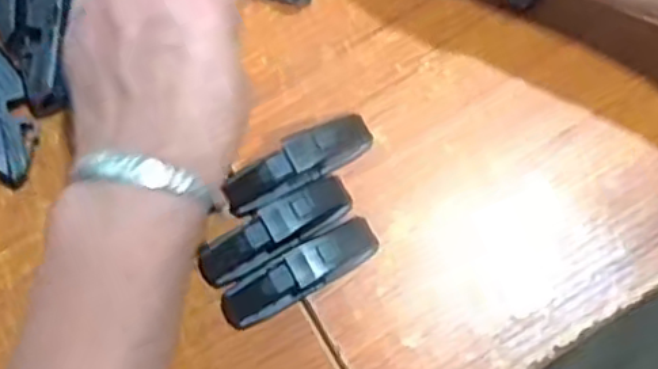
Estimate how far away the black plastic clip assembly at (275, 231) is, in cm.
37.2
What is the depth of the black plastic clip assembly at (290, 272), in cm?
36.7
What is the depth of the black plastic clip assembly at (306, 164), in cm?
38.2
